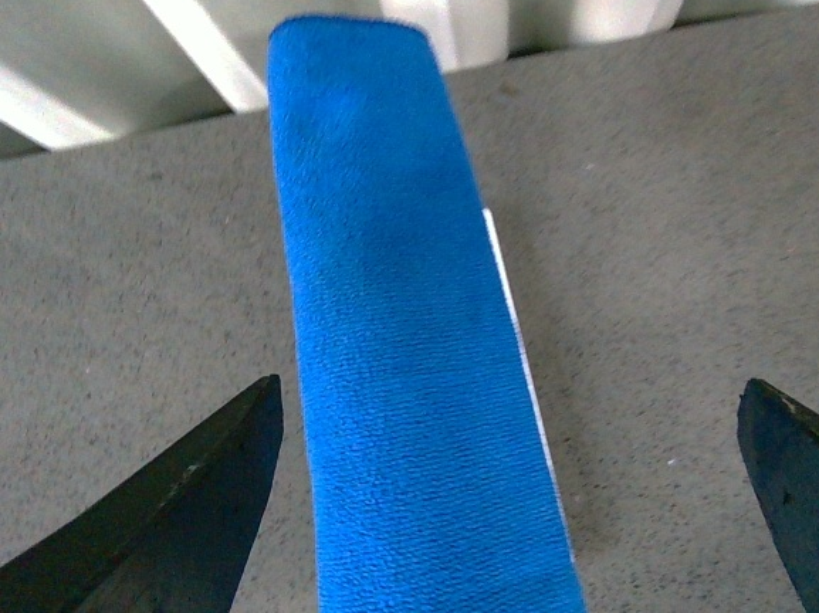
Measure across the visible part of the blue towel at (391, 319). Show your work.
Real size ~ 8.9 cm
Edges: (297, 329), (507, 308)
Size in pixels = sqrt((507 - 297)**2 + (329 - 308)**2) = 211 px
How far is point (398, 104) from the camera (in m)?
0.270
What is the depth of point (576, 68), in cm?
44.0
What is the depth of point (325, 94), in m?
0.263
